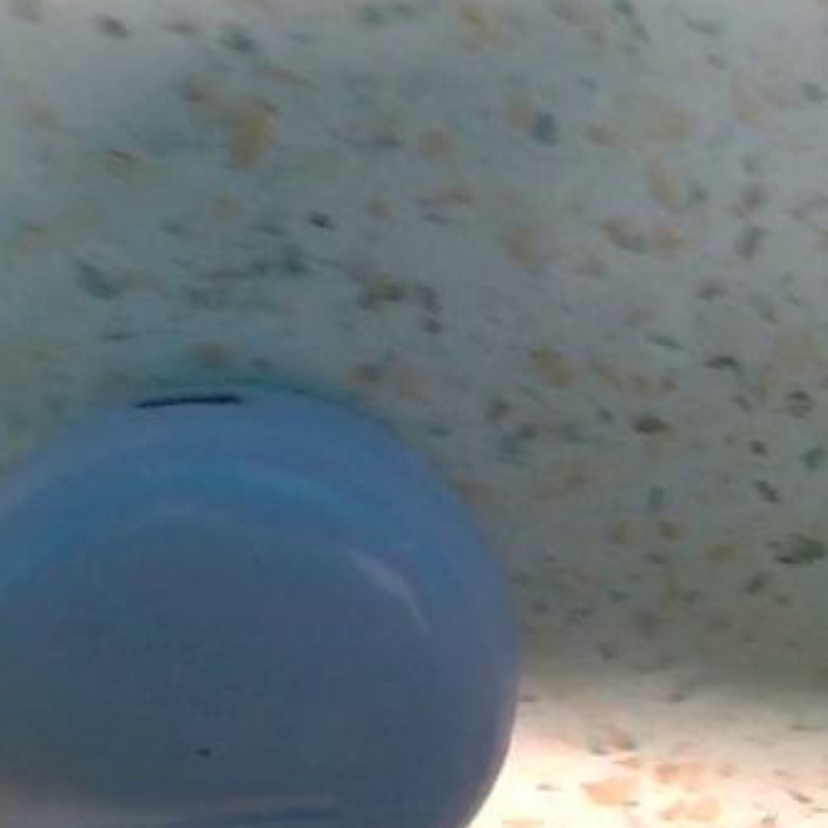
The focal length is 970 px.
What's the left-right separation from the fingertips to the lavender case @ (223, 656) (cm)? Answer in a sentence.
Seen from the wrist camera, the lavender case @ (223, 656) is offset from the fingertips by 1.8 centimetres left.

